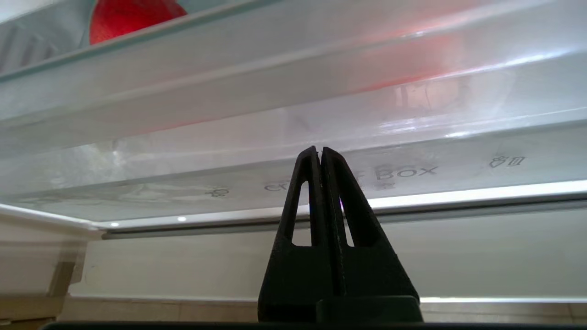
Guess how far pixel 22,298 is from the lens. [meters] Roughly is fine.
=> About 1.18 m.
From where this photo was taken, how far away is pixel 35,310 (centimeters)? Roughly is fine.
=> About 121 cm.
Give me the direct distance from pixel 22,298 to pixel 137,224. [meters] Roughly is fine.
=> About 1.37 m.
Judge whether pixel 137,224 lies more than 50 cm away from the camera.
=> No.
